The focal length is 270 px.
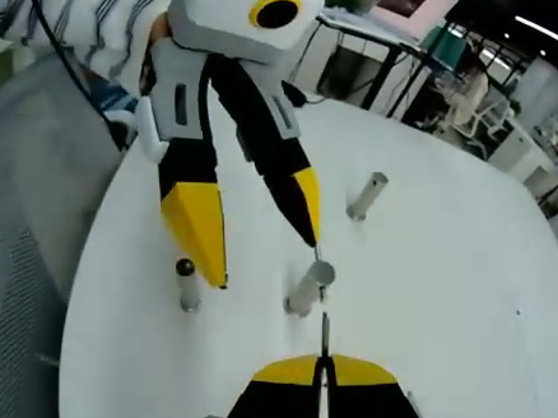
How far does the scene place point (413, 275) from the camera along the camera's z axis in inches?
11.08

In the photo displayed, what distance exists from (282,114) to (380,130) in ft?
1.345

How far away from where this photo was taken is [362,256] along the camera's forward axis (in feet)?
0.924

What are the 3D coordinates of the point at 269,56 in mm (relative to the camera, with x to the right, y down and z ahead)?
(-9, -99, 156)

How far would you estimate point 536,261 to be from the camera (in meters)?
0.401

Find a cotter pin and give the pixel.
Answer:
(325, 333)

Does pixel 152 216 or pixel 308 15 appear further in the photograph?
pixel 152 216

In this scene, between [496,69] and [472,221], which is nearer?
[472,221]

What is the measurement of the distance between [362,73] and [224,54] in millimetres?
2158

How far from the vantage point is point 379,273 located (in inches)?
10.70

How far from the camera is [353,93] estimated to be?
2042 mm

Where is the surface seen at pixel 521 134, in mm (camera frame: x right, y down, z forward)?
(2737, -990, 2103)

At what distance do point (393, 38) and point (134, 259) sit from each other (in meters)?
0.665

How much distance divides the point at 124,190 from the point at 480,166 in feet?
2.707

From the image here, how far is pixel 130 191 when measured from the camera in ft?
0.862

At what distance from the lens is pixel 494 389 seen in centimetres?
19.1

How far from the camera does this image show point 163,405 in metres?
0.144

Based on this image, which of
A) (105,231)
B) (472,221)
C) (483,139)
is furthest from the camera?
(483,139)
